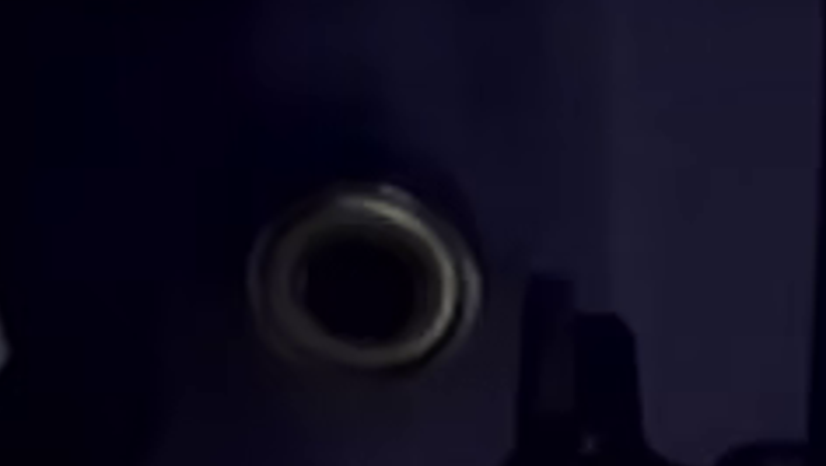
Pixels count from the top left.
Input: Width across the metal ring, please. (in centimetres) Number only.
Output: 3.3
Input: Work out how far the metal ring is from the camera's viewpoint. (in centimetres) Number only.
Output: 18.8
